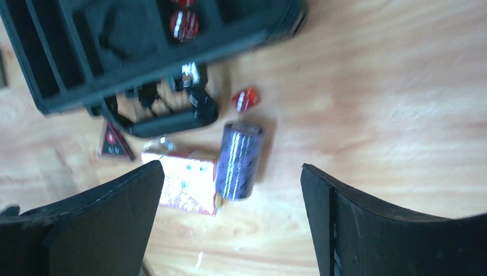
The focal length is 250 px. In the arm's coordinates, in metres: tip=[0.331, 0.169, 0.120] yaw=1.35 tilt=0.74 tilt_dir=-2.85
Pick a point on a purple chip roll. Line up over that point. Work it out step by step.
Purple chip roll: at (242, 143)
Spot straight below the gripper: (279, 130)
Gap right in the image ≈ -0.022 m
Gap up in the image ≈ -0.006 m
Image right, in the arm's axes = (cos(yaw), sin(yaw)) = (cos(1.35), sin(1.35)) = (0.219, 0.976)
Image up, in the arm's axes = (-sin(yaw), cos(yaw)) = (-0.976, 0.219)
Move = gap right × image right + gap up × image up = -0.022 × (0.219, 0.976) + (-0.006) × (-0.976, 0.219) = (0.001, -0.023) m
Goal = tip + move = (0.331, 0.169) + (0.001, -0.023) = (0.332, 0.146) m
Distance to move = √(0.001² + (-0.023)²) = 0.023 m
Already lined up (within 0.02 m)? 0.023 ≥ 0.02, so no
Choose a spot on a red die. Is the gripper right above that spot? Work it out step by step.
Red die: at (246, 100)
Spot straight below the gripper: (279, 130)
Gap right in the image ≈ -0.027 m
Gap up in the image ≈ 0.030 m
Image right, in the arm's axes = (cos(yaw), sin(yaw)) = (cos(1.35), sin(1.35)) = (0.219, 0.976)
Image up, in the arm's axes = (-sin(yaw), cos(yaw)) = (-0.976, 0.219)
Move = gap right × image right + gap up × image up = -0.027 × (0.219, 0.976) + 0.030 × (-0.976, 0.219) = (-0.035, -0.020) m
Goal = tip + move = (0.331, 0.169) + (-0.035, -0.020) = (0.296, 0.149) m
Distance to move = √((-0.035)² + (-0.020)²) = 0.040 m
Lined up (within 0.02 m)? 0.040 ≥ 0.02, so no
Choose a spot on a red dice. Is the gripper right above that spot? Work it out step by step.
Red dice: at (185, 24)
Spot straight below the gripper: (279, 130)
Gap right in the image ≈ -0.065 m
Gap up in the image ≈ 0.093 m
Image right, in the arm's axes = (cos(yaw), sin(yaw)) = (cos(1.35), sin(1.35)) = (0.219, 0.976)
Image up, in the arm's axes = (-sin(yaw), cos(yaw)) = (-0.976, 0.219)
Move = gap right × image right + gap up × image up = -0.065 × (0.219, 0.976) + 0.093 × (-0.976, 0.219) = (-0.105, -0.043) m
Goal = tip + move = (0.331, 0.169) + (-0.105, -0.043) = (0.226, 0.126) m
Distance to move = √((-0.105)² + (-0.043)²) = 0.113 m
Lined up (within 0.02 m)? 0.113 ≥ 0.02, so no
